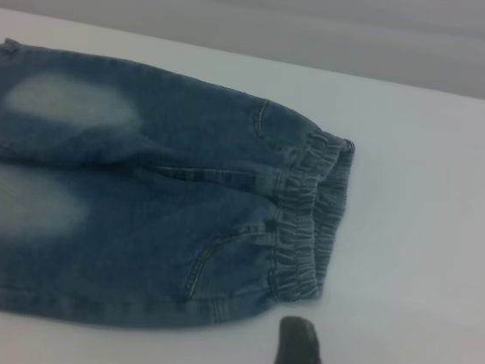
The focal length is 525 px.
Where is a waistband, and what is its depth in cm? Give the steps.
Location: (305, 225)
Opposite edges: (278, 212), (339, 222)
Apparent size = √((339 - 278)² + (222 - 212)²) = 62 px
True size ≈ 6.7 cm
Distance = focal length × true size / apparent size = 525 × 6.7 / 62 = 56.7 cm
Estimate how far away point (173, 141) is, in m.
0.606
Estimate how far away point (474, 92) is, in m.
0.799
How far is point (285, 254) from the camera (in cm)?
50.3
